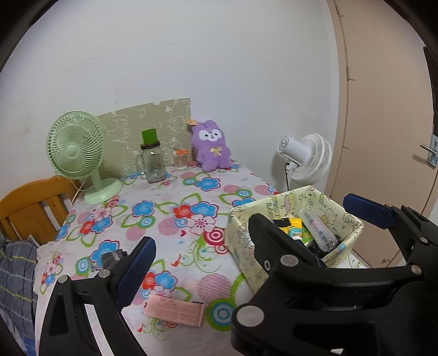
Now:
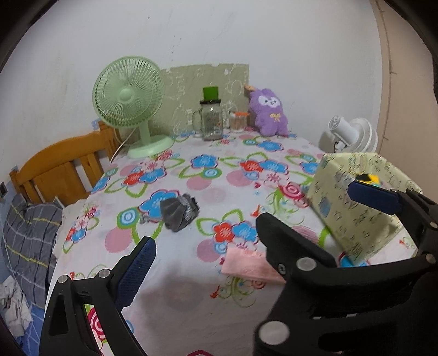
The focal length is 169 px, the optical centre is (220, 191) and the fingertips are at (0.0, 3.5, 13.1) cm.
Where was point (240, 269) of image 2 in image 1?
[158, 312]
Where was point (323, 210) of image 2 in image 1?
[237, 259]
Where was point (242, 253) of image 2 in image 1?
[159, 300]
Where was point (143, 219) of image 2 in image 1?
[93, 268]
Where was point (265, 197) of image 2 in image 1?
[188, 246]
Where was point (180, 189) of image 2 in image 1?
[120, 240]
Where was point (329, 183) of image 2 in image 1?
[235, 237]
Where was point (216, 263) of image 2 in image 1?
[141, 306]
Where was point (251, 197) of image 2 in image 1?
[175, 246]
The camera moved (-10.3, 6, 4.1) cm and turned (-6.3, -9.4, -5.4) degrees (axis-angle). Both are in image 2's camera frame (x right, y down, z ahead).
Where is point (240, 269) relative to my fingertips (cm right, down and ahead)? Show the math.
Match in image 1: (158, 312)
Lens distortion: too large to triangulate
Estimated depth ≈ 18.7 cm
Right of the camera ≈ 2.4 cm
Down from the camera ≈ 9.4 cm
Offset = (right, down, depth) - fingertips = (2.4, 9.4, 18.7) - (0.0, 3.5, 13.1) = (2.4, 5.9, 5.6) cm
Would the fingertips close on that exact spot? no
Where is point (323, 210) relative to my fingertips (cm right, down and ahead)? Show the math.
Match in image 1: (237, 259)
Lens distortion: too large to triangulate
Estimated depth ≈ 23.5 cm
Right of the camera ≈ 16.6 cm
Down from the camera ≈ 3.1 cm
Offset = (right, down, depth) - fingertips = (16.6, 3.1, 23.5) - (0.0, 3.5, 13.1) = (16.6, -0.4, 10.4) cm
Would the fingertips close on that exact spot? no
